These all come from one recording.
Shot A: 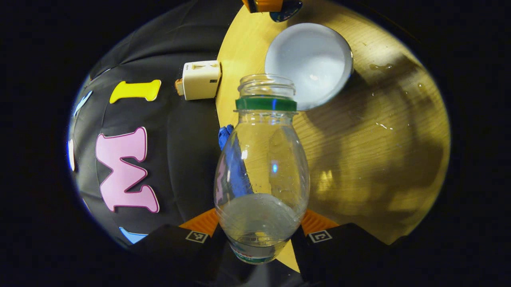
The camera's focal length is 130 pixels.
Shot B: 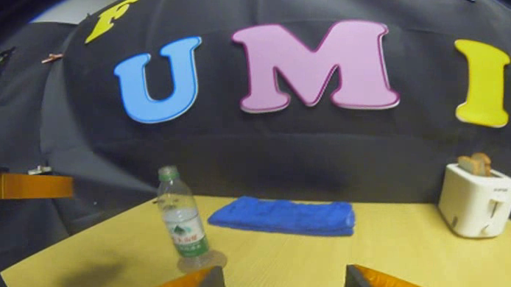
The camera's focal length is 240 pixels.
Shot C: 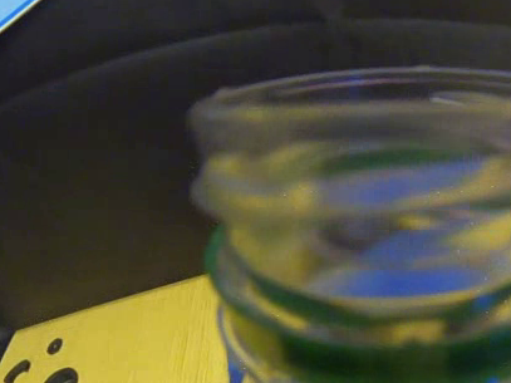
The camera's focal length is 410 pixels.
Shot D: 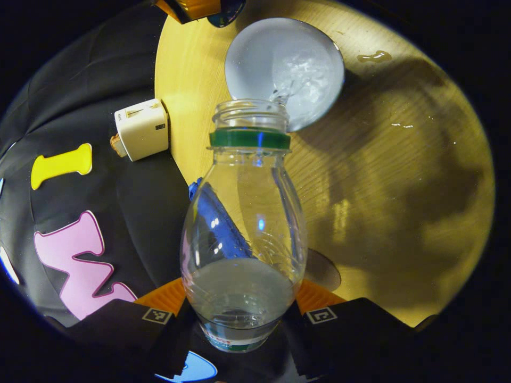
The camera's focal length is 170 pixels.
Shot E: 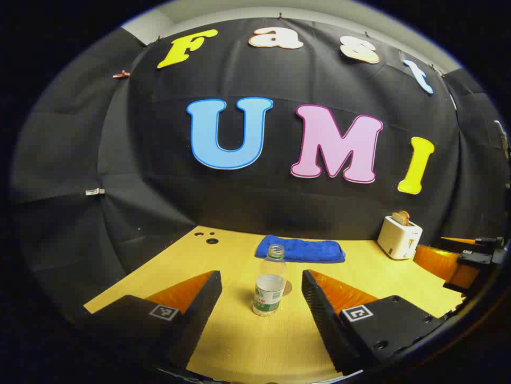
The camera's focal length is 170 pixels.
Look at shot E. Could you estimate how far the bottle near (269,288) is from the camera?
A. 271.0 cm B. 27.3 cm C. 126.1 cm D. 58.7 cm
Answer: B.
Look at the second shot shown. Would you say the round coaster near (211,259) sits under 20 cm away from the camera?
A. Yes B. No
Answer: B.
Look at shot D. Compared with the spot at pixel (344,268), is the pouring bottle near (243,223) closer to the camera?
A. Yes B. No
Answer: A.
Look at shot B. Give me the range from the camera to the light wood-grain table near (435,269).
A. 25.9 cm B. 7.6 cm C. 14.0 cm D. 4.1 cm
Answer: A.
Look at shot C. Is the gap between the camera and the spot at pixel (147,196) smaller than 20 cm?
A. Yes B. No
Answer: B.
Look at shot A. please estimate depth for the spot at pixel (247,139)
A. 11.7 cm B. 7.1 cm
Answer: B.
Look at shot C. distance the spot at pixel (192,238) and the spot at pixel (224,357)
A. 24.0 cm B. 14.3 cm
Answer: B.
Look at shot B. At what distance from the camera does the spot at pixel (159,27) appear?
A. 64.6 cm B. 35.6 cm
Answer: A.
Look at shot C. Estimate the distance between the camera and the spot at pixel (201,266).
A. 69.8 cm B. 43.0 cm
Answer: B.
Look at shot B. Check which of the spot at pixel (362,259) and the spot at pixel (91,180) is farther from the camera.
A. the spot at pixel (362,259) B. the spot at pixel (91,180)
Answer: B.
